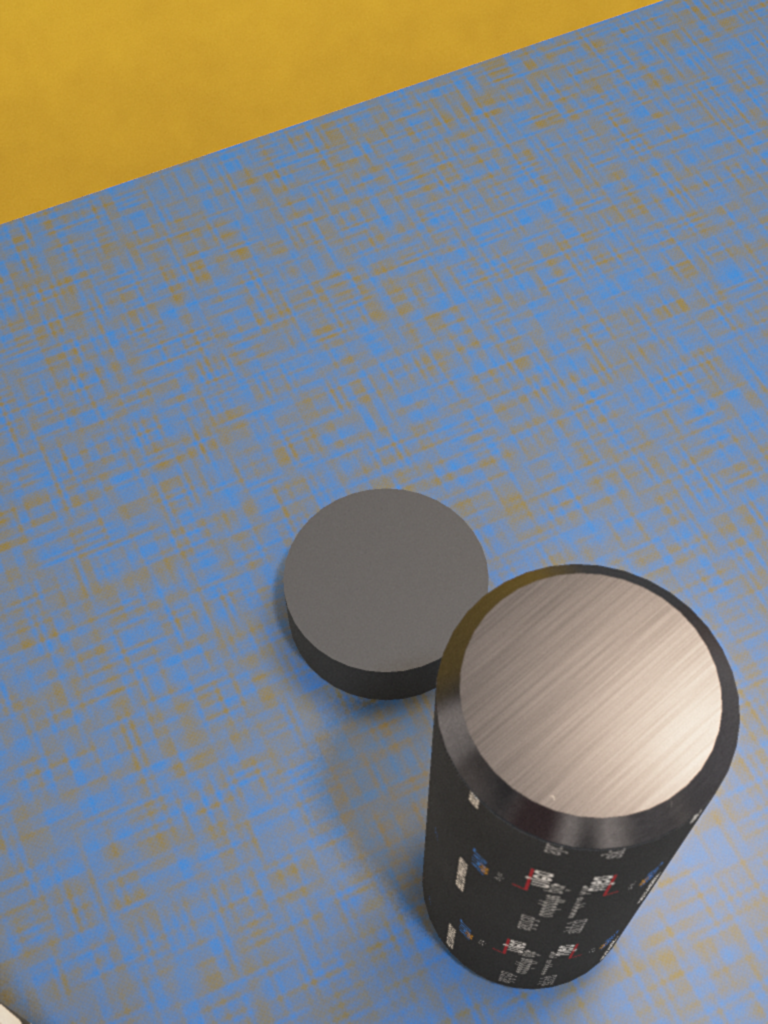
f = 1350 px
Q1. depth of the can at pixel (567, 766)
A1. 8.9 in

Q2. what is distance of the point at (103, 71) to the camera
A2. 21.7 in

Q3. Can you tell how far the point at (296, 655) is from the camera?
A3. 15.0 in

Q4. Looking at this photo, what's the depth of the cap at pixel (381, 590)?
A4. 14.5 in

